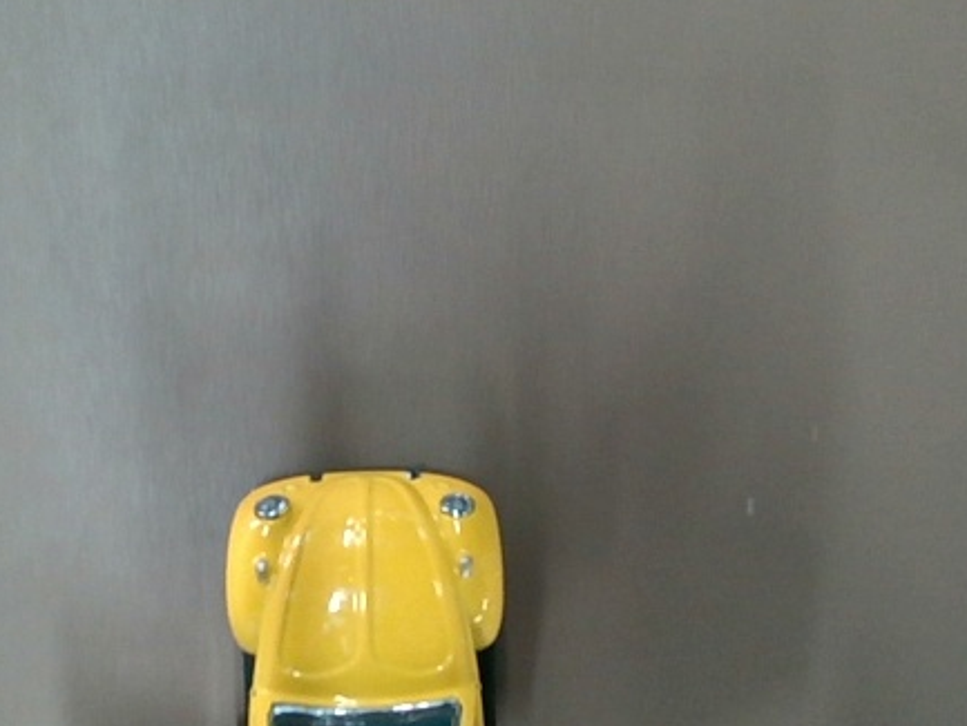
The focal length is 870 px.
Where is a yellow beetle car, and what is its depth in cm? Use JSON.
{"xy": [362, 572], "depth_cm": 13.7}
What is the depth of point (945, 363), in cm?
16.4
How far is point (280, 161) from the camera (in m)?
0.152
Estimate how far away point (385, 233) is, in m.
0.154
